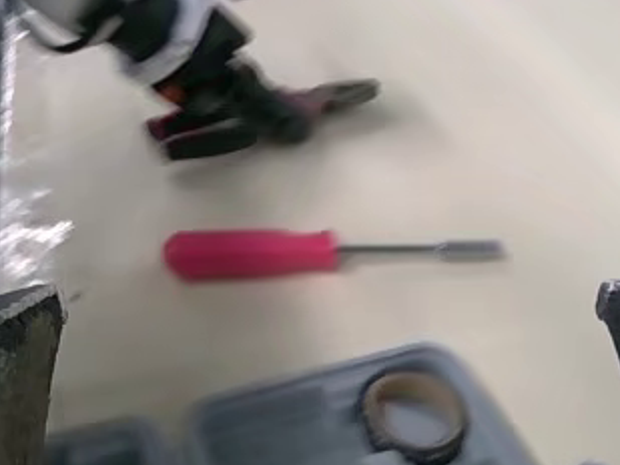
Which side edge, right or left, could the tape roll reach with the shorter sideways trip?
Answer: right
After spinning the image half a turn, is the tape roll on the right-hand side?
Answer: no
